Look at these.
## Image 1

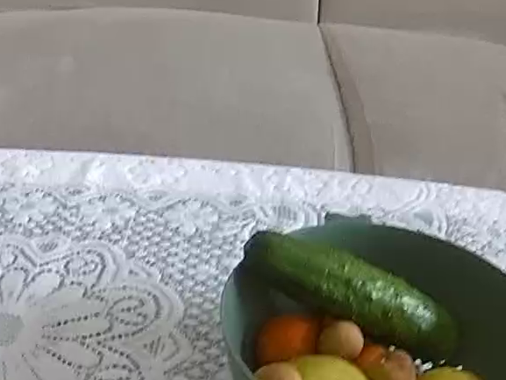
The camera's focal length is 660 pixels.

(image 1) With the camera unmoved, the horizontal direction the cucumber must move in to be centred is left.
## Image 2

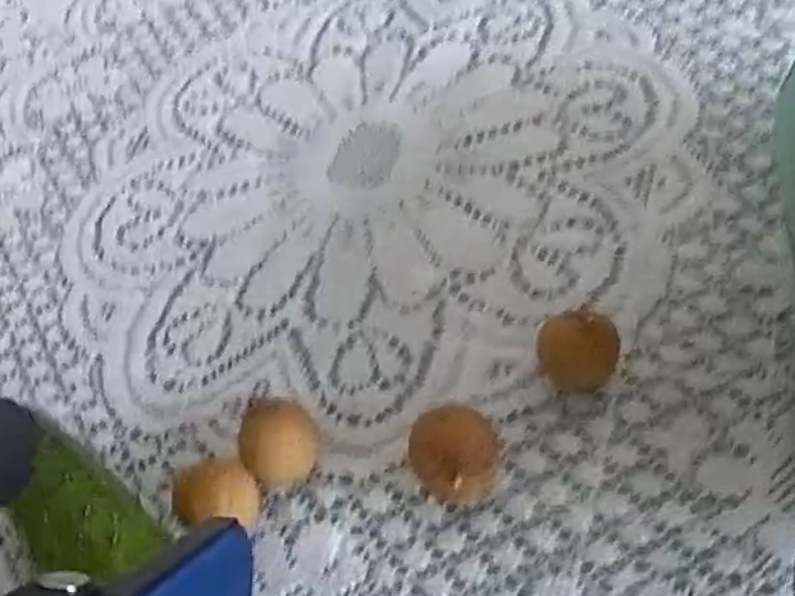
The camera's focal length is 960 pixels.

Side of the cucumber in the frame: left.
